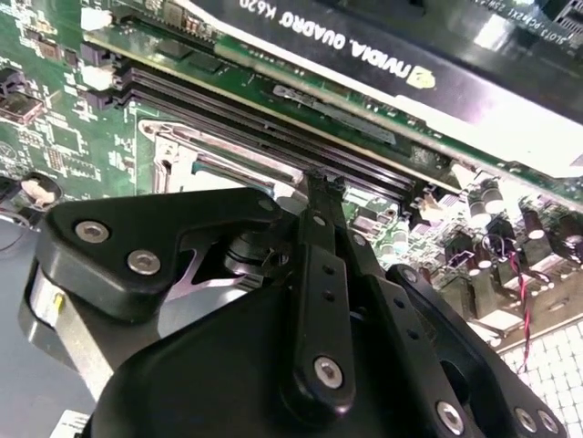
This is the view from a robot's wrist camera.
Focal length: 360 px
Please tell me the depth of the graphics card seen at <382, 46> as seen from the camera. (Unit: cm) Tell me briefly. About 6.1cm from the camera.
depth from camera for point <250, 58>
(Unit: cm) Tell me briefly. Looks like 6.6cm.
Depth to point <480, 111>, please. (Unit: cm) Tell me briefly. It's 6.6cm away.
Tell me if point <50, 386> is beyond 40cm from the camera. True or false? false
